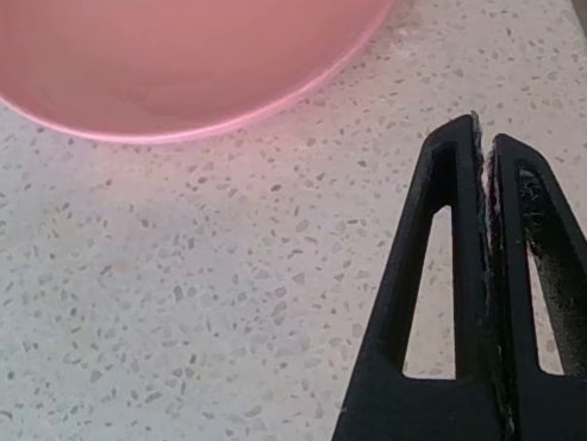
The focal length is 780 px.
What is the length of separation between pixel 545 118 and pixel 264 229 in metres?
0.117

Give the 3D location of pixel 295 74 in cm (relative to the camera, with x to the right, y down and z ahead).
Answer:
(0.2, -6.1, 32.1)

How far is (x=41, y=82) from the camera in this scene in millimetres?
333

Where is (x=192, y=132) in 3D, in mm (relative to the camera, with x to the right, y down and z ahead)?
(-37, -33, 295)

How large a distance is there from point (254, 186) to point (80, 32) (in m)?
0.118

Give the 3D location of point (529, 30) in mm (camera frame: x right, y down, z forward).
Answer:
(99, -80, 311)

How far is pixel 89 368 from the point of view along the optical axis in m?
0.288

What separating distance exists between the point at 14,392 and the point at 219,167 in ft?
0.355

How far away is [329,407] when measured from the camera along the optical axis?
10.35 inches

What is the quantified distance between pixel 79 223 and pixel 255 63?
96mm

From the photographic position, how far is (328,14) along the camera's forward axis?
333 millimetres

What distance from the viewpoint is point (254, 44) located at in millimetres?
337

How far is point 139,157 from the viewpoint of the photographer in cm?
32.1

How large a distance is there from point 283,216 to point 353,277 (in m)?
0.037

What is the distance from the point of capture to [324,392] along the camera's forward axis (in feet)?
0.871

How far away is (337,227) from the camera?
0.290 meters

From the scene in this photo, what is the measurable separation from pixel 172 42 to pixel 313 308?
0.143 metres

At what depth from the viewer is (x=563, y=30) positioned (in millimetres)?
307
